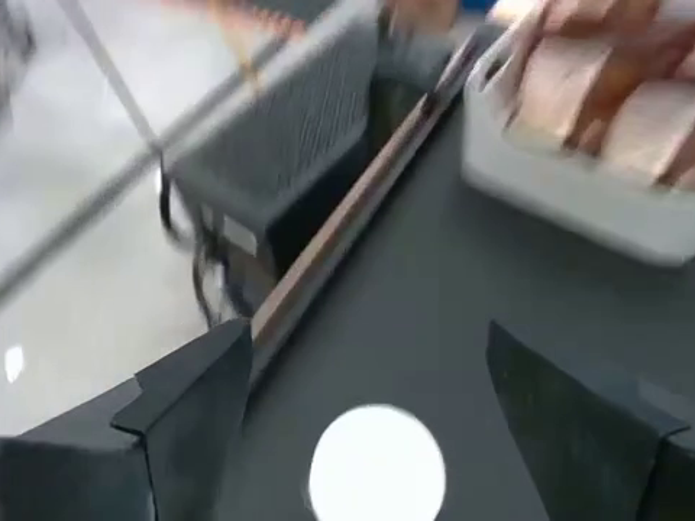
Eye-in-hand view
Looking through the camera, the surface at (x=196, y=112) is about 72 inches away.
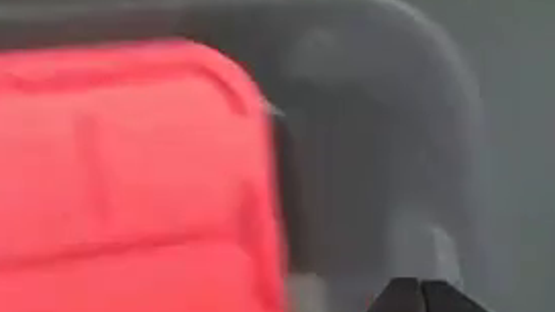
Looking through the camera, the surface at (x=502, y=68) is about 8 inches away.
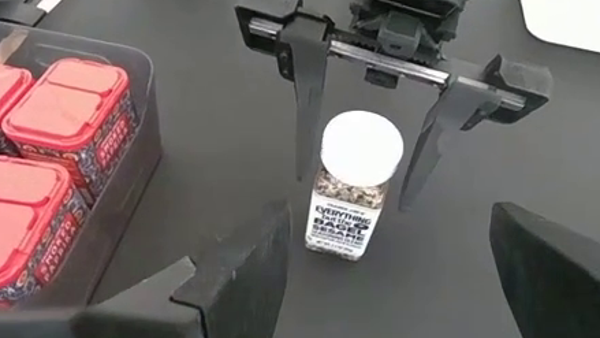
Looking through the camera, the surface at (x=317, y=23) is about 9 inches away.
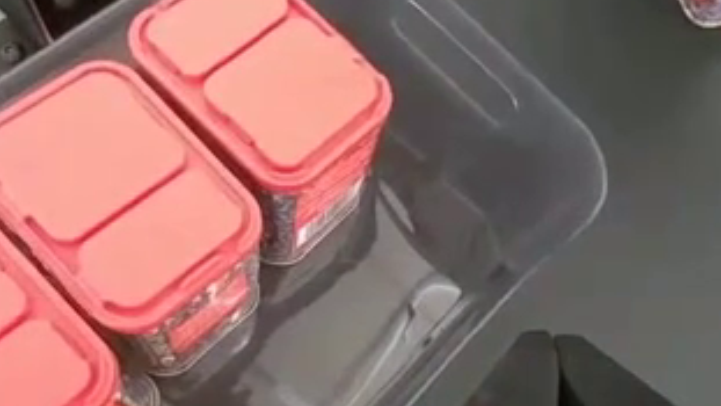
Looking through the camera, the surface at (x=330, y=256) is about 11 inches away.
